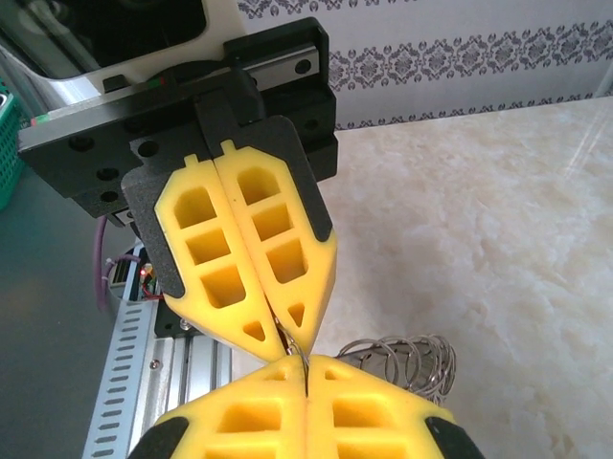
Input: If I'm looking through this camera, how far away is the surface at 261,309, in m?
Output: 0.105 metres
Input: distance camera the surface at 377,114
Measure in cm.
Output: 69.9 centimetres
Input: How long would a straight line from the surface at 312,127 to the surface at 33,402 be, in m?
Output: 0.393 metres
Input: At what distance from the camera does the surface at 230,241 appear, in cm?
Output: 10.7 centimetres
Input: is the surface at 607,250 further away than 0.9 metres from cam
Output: no
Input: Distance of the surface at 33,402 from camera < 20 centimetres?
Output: no
